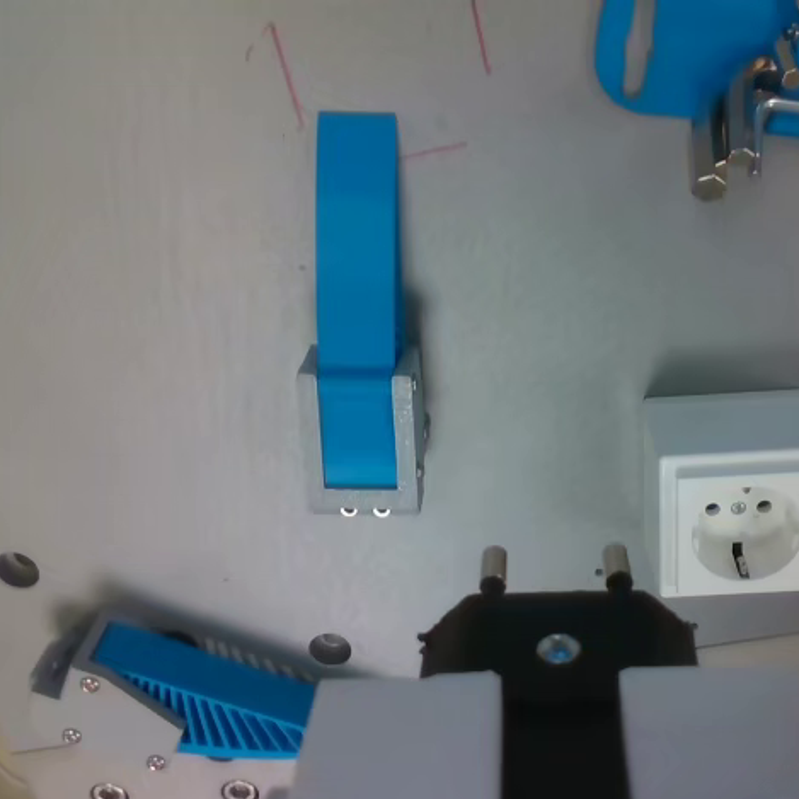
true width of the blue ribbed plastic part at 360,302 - 2.8 cm
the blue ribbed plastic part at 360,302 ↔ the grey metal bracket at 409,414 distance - 4.2 cm
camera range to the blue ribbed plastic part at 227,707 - 42.7 cm
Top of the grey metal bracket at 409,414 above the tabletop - 4.0 cm
